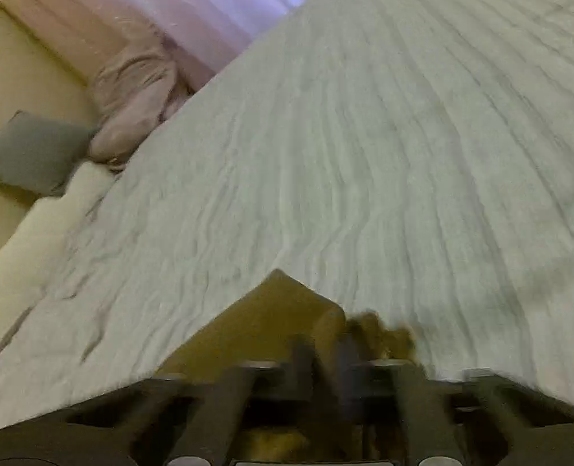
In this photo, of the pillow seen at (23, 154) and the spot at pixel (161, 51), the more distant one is the spot at pixel (161, 51).
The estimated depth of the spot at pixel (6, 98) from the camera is 146cm.
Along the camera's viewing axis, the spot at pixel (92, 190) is 131cm out.
